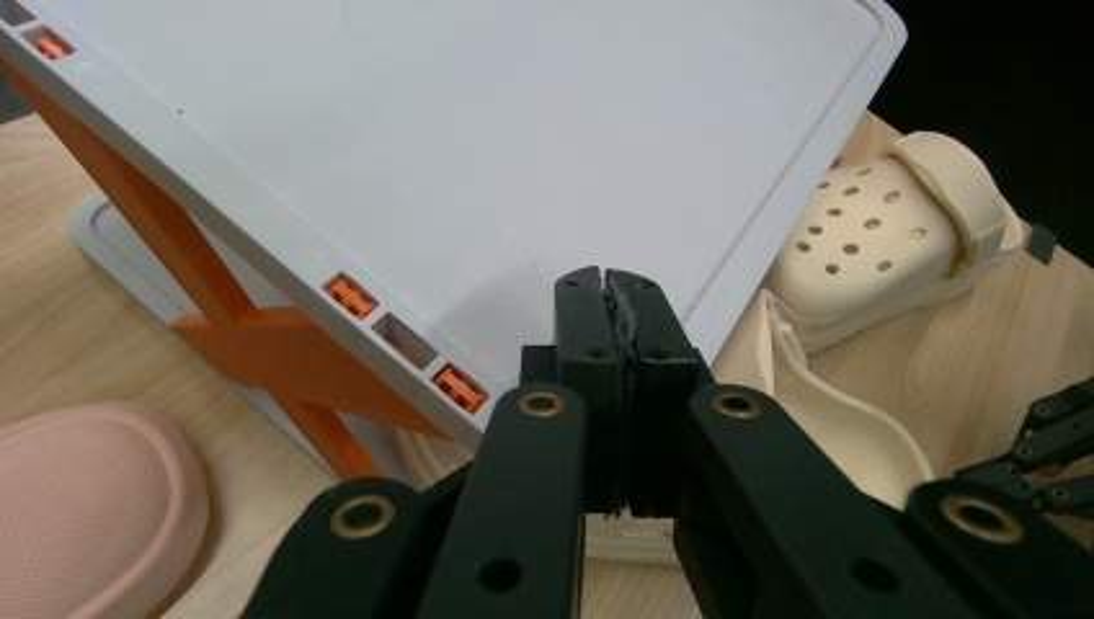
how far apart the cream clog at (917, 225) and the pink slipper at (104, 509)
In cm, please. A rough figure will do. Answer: 39cm
